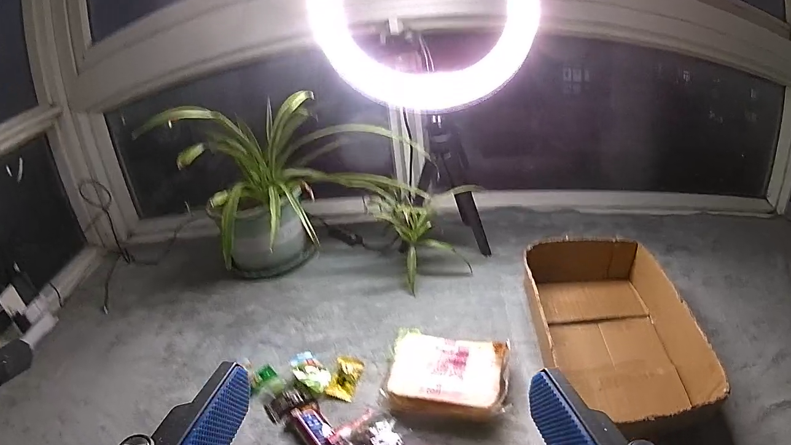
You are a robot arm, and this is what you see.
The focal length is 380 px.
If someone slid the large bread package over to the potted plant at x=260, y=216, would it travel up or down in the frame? up
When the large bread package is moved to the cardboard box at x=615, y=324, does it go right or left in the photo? right
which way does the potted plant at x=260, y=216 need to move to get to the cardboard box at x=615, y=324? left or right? right
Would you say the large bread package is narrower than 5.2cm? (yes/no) no
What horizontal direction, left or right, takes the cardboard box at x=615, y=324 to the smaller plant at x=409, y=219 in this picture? left
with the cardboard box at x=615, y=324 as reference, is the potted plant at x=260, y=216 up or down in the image up
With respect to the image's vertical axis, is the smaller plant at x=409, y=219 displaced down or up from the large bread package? up
